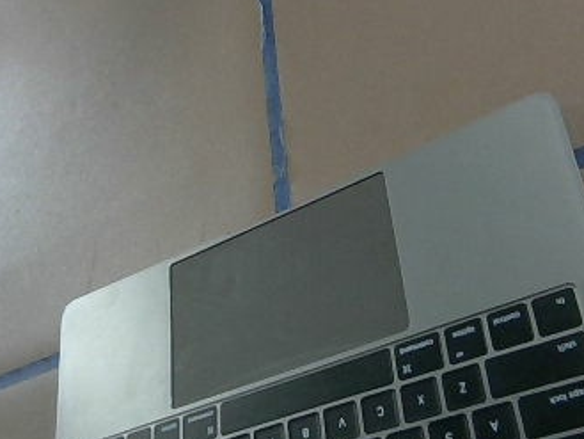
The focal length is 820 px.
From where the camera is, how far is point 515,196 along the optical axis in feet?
1.156

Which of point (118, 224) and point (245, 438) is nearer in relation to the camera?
point (245, 438)

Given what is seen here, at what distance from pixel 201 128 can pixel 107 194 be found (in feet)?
0.264

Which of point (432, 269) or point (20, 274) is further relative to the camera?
point (20, 274)

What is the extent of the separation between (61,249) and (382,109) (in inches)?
9.38

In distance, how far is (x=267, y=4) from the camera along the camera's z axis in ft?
1.712

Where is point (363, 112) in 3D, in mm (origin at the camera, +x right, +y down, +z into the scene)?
(37, -56, 435)

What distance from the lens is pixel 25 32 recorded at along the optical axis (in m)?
0.695

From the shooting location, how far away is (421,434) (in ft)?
1.077

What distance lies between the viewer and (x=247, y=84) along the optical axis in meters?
0.500

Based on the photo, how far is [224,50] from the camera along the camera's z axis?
0.527 metres

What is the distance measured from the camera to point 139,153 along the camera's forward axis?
532mm

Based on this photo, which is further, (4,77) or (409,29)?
(4,77)

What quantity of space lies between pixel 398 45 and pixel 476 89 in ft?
0.200

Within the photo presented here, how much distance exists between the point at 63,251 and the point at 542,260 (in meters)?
0.323

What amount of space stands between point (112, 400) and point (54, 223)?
0.164 metres

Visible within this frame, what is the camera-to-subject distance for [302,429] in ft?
1.186

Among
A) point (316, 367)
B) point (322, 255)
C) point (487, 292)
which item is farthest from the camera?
point (322, 255)

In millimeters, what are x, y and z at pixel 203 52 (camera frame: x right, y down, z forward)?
(-58, -108, 539)

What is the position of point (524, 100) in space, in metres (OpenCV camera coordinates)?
(0.104, -0.053, 0.372)

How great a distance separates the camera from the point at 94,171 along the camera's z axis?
0.553m

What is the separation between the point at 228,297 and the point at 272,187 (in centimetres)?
6.8

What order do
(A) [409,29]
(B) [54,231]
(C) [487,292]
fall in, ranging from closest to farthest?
(C) [487,292]
(A) [409,29]
(B) [54,231]
